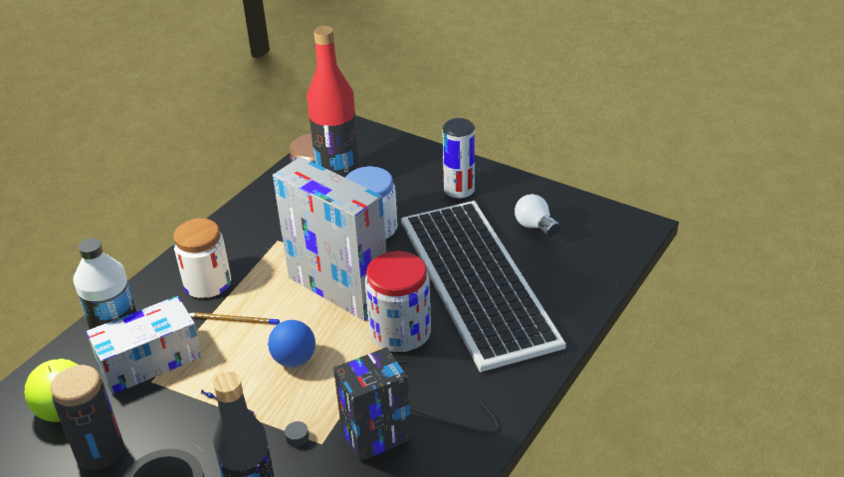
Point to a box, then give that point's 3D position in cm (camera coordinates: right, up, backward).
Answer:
[373,402], at (-5.9, -20.2, -124.4)

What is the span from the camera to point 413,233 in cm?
163.3

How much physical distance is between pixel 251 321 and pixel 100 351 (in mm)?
225

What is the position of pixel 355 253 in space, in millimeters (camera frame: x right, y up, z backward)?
(-93, -22, -1417)

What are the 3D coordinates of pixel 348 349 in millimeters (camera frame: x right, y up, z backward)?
(-105, -159, -1454)

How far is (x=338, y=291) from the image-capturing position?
1500 mm

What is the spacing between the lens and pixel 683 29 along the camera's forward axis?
3.678 m

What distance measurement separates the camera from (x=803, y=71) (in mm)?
3424

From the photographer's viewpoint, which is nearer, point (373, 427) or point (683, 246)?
point (373, 427)

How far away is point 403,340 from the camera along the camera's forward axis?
56.08 inches

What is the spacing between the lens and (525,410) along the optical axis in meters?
1.355

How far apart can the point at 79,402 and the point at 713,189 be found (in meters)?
2.148

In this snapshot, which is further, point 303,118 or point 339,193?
point 303,118

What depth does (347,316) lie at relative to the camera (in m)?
1.507

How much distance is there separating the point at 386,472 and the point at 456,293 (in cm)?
32.9

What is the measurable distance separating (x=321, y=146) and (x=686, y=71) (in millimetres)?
2117

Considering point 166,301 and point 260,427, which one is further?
point 166,301

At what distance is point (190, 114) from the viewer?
3.336 meters
